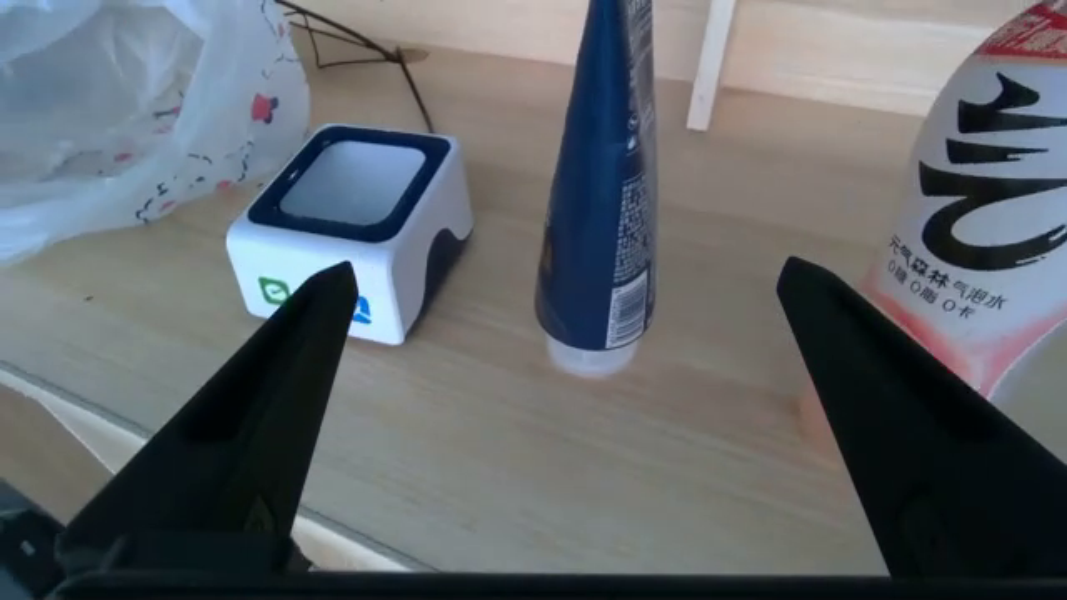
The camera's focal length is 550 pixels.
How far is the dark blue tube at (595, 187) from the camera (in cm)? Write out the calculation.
Real size ≈ 3.8 cm
Edges: (552, 186), (657, 189)
Apparent size = √((657 - 552)² + (189 - 186)²) = 105 px
Depth = focal length × real size / apparent size = 550 × 3.8 / 105 = 19.9 cm
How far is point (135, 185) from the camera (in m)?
0.317
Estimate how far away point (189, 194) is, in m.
0.367
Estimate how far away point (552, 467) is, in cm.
25.0
